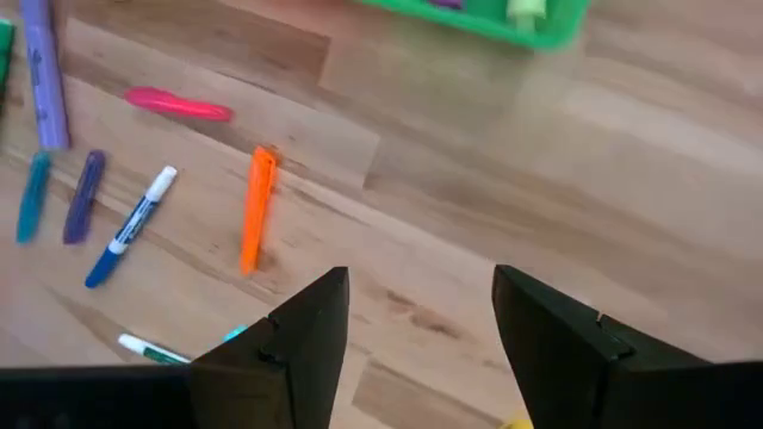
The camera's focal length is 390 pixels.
Which way must you shift to be aligned with the purple marker at pixel (x=45, y=41): left or right? left
Q: lateral offset of the green basket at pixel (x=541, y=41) from the end effector's fingertips. 48 mm right
Distance from the end of the fingers to the red marker at pixel (x=152, y=99), please. 261 mm
Measure the gap from the fingertips to the orange marker at pixel (x=264, y=160). 177 mm
fingertips to the purple marker at pixel (x=45, y=41), forward component along the tool axis only? 228 mm
In gripper-forward terms, how far away is the green basket from the tips? 64 mm
